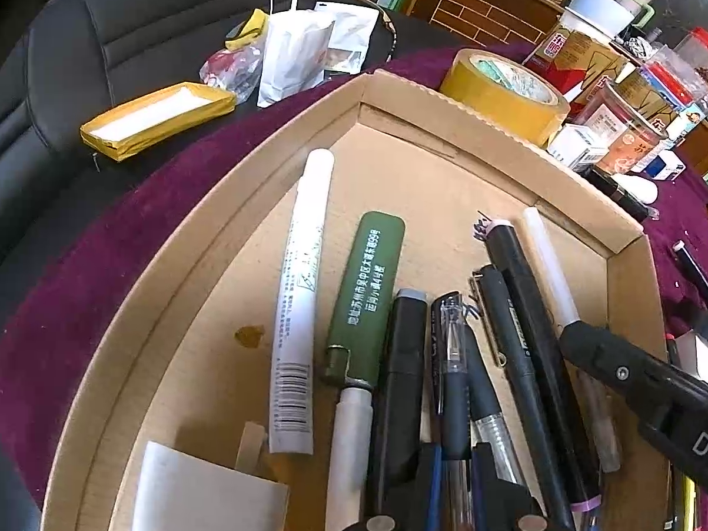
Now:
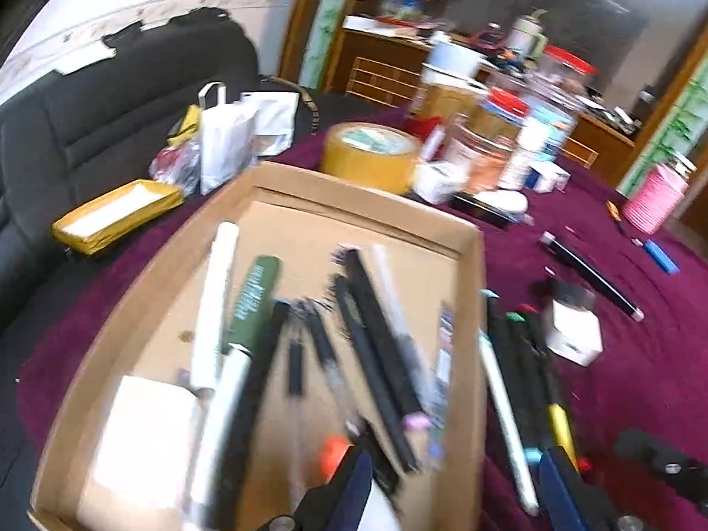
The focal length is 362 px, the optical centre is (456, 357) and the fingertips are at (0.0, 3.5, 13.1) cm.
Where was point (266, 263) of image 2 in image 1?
[383, 226]
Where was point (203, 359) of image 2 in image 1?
[287, 393]
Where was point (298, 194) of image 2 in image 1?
[422, 125]
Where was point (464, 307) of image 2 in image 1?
[626, 333]
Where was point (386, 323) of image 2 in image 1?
[560, 350]
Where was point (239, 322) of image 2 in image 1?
[350, 329]
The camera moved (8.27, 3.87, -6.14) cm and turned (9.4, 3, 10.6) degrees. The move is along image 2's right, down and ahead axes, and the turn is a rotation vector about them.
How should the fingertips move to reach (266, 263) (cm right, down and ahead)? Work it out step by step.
Match in image 1: (383, 226)
Lens distortion: too large to triangulate
Depth ≈ 21.4 cm
Right of the camera ≈ -12.8 cm
Down from the camera ≈ -6.4 cm
Offset = (right, down, depth) − fingertips = (-12.8, -6.4, 21.4) − (0.0, 3.5, 13.1) = (-12.8, -9.9, 8.3) cm
If I closed now, would that point be between the fingertips? no
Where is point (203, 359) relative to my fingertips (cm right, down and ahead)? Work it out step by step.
Match in image 1: (287, 393)
Lens distortion: significant, but it mostly cancels in the depth
Without the rotation = (287, 393) rotated by (-9.4, -3, -10.6) degrees = (272, 491)
Shift in y = 491 − 359 = 132 px
Pixels from centre = 491 − 357 = 134 px
Depth = (focal length × move down − pixels from centre × move ahead) / shift = (362 × 3.87 − 134 × (-6.14)) / 132 = (1400.94 − (-822.76)) / 132 = 2223.7 / 132 = 16.8 cm
Right of the camera ≈ -14.3 cm
Down from the camera ≈ 0.1 cm
Offset = (right, down, depth) − fingertips = (-14.3, 0.1, 16.8) − (0.0, 3.5, 13.1) = (-14.3, -3.4, 3.7) cm
If I closed now, would that point be between the fingertips? no
